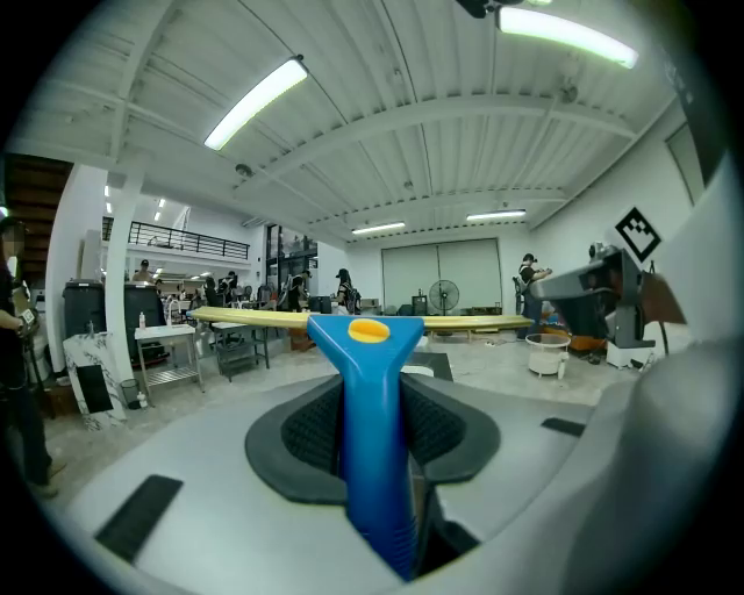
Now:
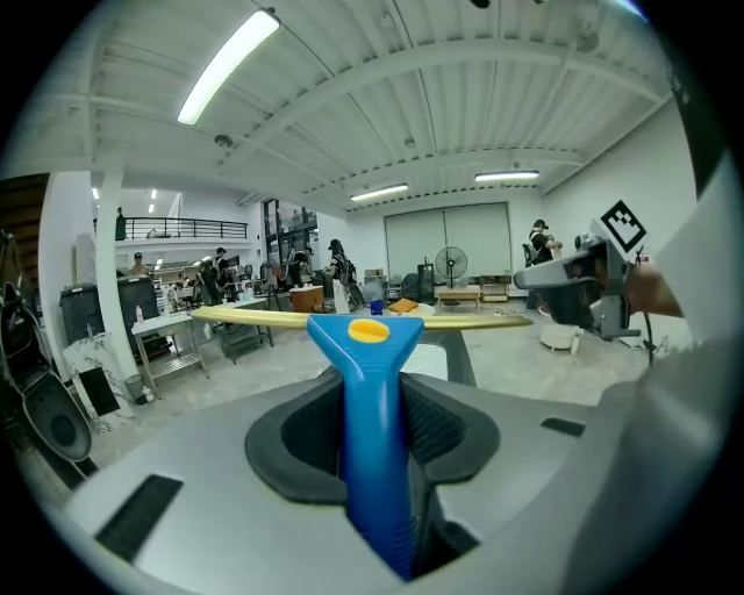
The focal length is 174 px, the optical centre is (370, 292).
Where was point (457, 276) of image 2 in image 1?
[450, 307]
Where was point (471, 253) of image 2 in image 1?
[463, 286]
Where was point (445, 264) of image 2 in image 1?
[439, 296]
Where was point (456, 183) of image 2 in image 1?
[449, 221]
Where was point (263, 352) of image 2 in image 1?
[258, 373]
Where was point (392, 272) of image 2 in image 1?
[387, 302]
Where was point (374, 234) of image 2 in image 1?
[372, 265]
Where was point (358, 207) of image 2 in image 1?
[358, 239]
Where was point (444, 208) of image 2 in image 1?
[438, 243]
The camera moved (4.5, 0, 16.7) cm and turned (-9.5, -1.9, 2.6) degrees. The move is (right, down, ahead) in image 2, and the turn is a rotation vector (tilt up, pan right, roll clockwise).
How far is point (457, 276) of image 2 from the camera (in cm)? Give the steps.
In image 1: (450, 307)
Lens distortion: small
With the camera's turn undone = (450, 307) rotated by (9.5, 1.9, -2.6) degrees = (457, 274)
Shift in y = 274 − 276 = -2 px, too small to triangulate
Depth ≈ 421.9 cm
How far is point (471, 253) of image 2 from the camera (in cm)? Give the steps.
In image 1: (463, 286)
Lens distortion: too large to triangulate
Depth ≈ 442.8 cm
